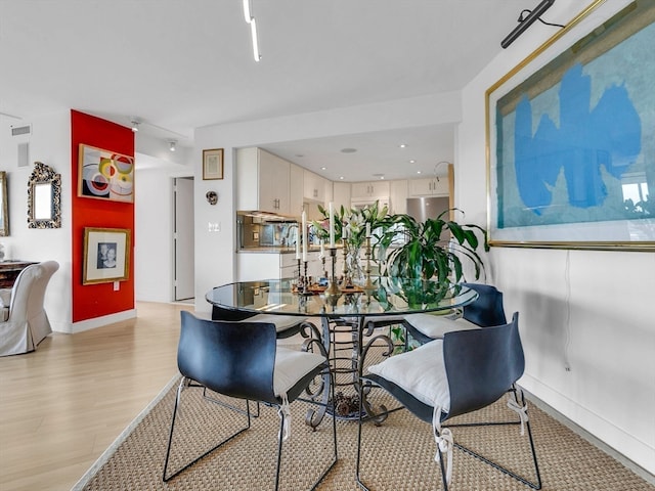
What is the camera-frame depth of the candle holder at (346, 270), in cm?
238.9
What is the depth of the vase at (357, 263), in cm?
241.8
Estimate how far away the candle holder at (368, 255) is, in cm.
246.7
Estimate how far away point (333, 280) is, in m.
2.174
